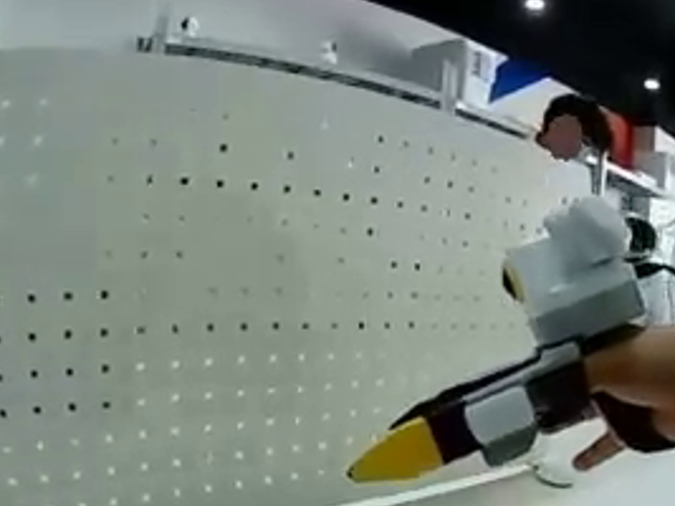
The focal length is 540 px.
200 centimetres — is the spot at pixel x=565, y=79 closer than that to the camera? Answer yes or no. No.
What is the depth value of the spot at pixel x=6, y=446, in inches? 12 inches.
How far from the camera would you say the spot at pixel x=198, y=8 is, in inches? 105 inches.
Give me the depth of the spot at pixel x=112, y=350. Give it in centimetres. 34 centimetres.
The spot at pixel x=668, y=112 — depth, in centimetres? 439 centimetres.
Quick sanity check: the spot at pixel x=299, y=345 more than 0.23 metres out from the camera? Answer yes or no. Yes.
